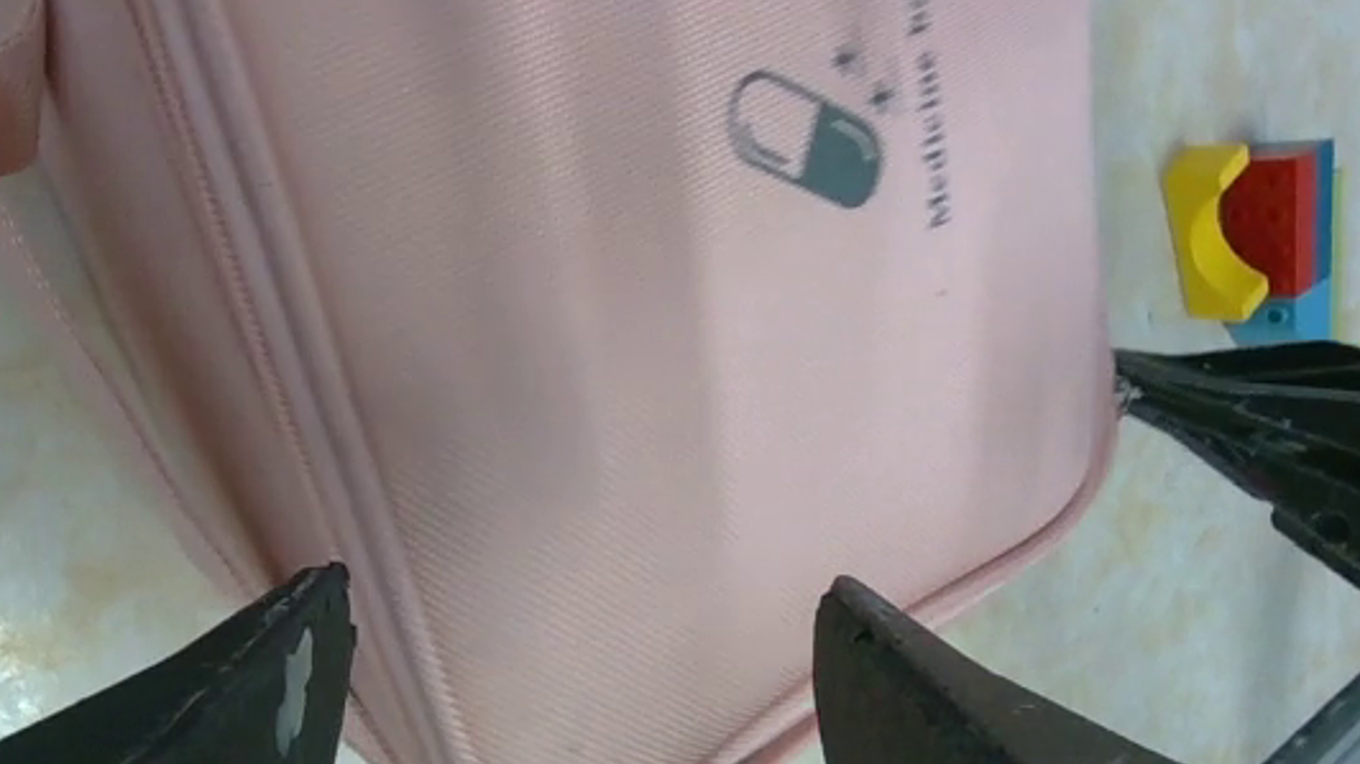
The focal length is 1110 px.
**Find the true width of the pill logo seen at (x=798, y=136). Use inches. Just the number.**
0.7

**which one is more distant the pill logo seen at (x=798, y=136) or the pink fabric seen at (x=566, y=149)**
pill logo

